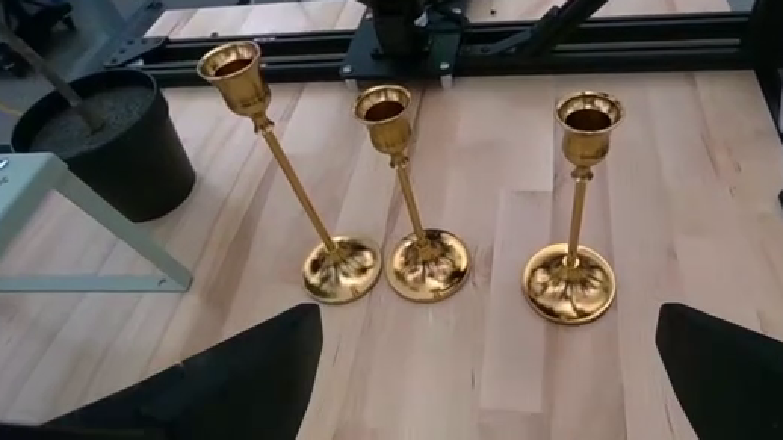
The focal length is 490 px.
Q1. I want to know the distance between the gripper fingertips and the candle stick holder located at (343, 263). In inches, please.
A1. From the end effector fingertips to the candle stick holder located at (343, 263) it is 11.6 inches.

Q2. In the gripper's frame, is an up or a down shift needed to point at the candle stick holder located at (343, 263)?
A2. In the end effector's frame, pointing straight at the candle stick holder located at (343, 263) requires the gripper to move down.

